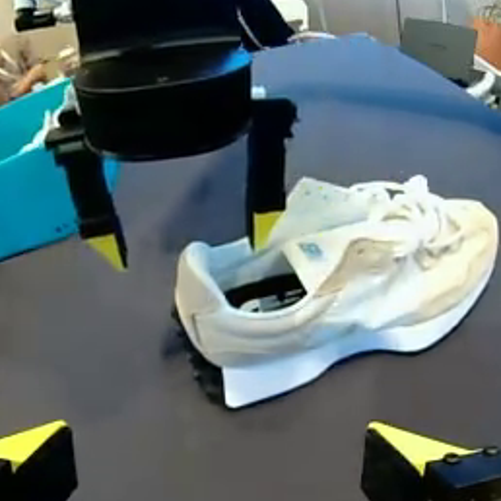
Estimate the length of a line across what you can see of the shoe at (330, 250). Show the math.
Real size: about 13.2 cm
Edges: (308, 180), (362, 350)
Apparent size = sqrt((362 - 308)^2 + (350 - 180)^2) = 178 px
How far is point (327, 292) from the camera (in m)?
0.252
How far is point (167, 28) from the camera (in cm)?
14.5
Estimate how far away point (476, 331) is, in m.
0.294
